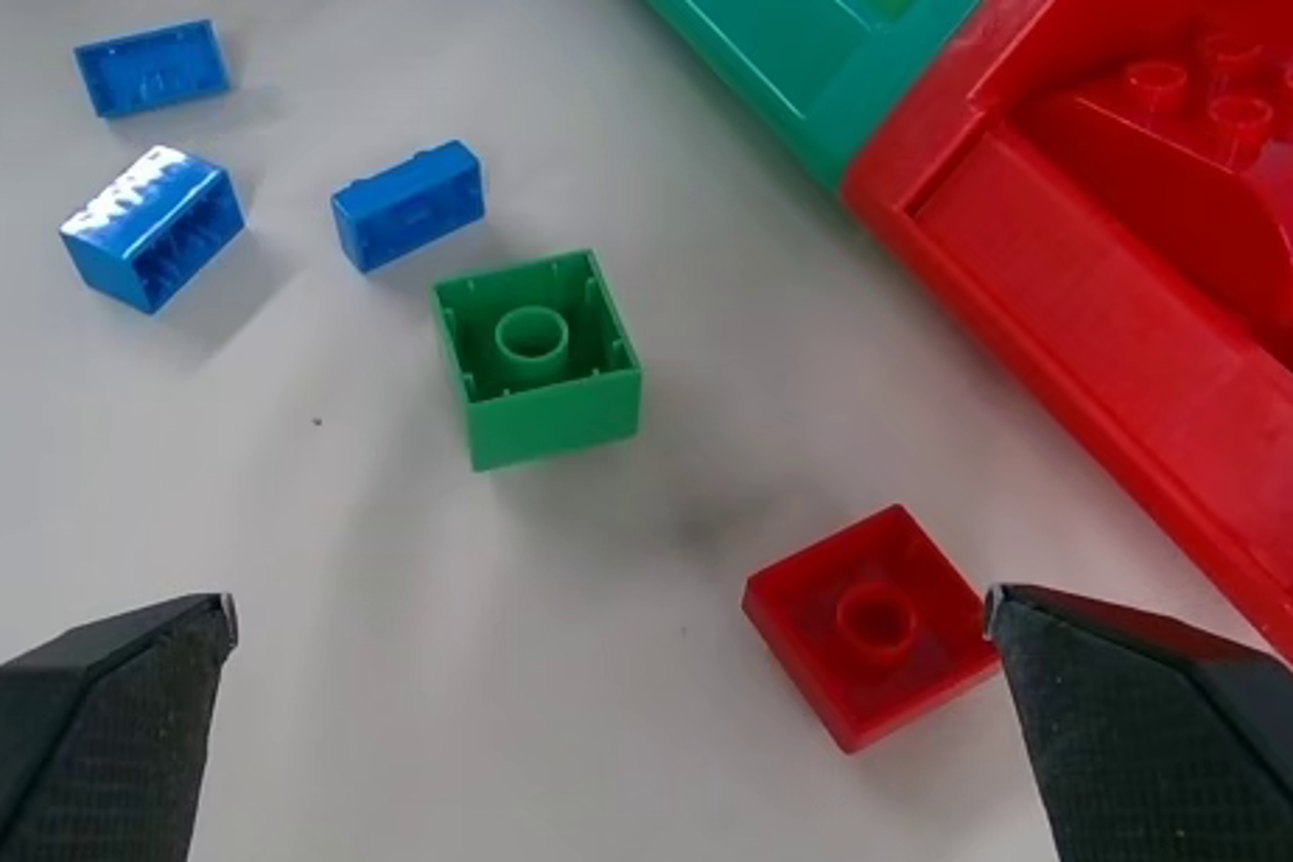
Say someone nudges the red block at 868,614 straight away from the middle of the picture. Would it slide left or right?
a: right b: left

a

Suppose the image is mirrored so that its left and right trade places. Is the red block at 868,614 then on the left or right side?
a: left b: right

a

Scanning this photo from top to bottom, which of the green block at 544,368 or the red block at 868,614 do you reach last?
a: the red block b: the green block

a

